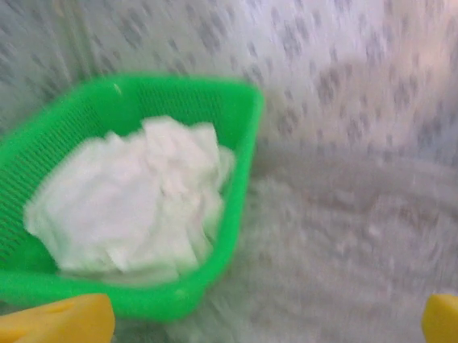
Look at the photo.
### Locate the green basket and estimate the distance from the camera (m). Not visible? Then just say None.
(185, 88), 0.474 metres

